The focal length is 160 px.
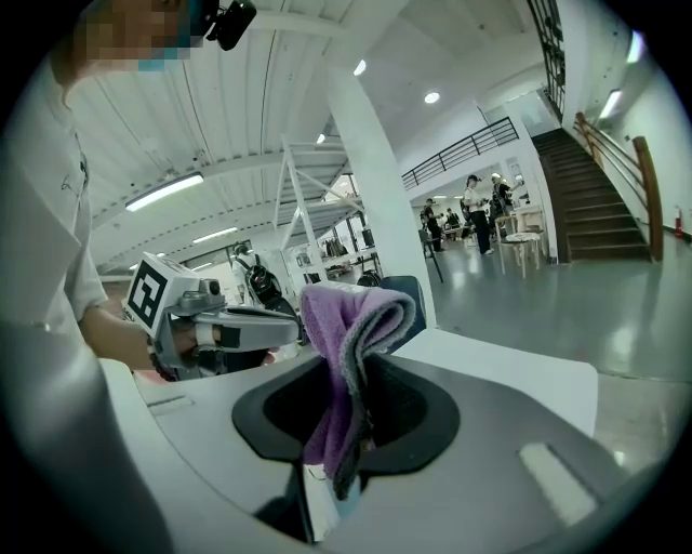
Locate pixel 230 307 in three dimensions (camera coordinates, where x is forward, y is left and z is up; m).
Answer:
(0.165, 0.135, -0.041)

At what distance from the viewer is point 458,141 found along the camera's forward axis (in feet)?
12.396

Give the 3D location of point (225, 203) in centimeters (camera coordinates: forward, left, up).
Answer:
(292.7, 265.3, 150.4)

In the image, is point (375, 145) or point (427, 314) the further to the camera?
point (427, 314)

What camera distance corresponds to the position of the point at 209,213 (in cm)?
295.4

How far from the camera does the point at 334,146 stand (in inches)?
43.31

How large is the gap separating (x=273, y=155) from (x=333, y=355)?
2988mm

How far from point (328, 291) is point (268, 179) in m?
3.527

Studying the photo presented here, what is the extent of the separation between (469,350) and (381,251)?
827 mm

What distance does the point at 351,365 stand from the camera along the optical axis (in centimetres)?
9.1

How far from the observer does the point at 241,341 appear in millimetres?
128

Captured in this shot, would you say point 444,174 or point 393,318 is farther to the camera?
point 444,174

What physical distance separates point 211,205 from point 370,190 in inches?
139.30

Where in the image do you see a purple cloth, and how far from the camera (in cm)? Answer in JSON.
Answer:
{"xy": [353, 325], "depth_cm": 9.6}

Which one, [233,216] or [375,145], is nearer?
[375,145]

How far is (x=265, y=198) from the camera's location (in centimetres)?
345.5

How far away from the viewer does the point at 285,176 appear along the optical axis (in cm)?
122.1

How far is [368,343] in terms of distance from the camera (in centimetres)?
9.6
